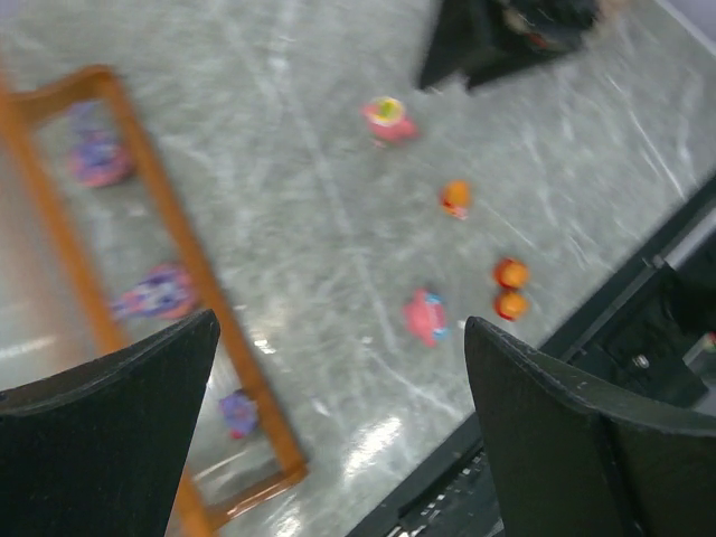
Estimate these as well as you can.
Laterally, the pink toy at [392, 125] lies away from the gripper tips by 37 mm to the right.
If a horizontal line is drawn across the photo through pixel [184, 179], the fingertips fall below it.
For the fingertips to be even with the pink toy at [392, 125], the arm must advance 312 mm.
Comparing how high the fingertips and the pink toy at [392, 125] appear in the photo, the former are lower.
